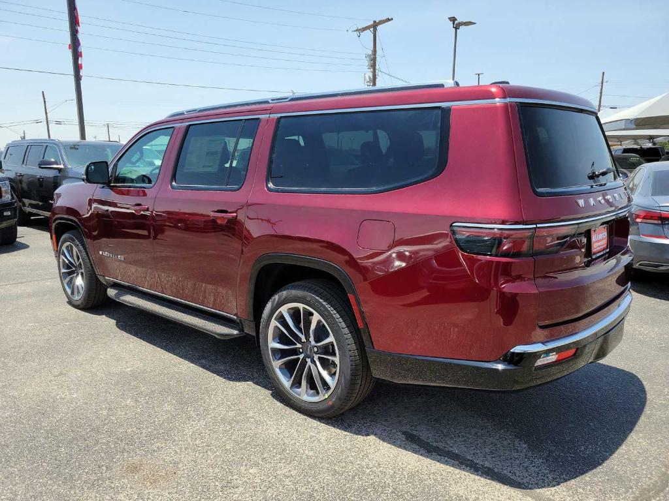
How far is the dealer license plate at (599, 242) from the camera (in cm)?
276.6
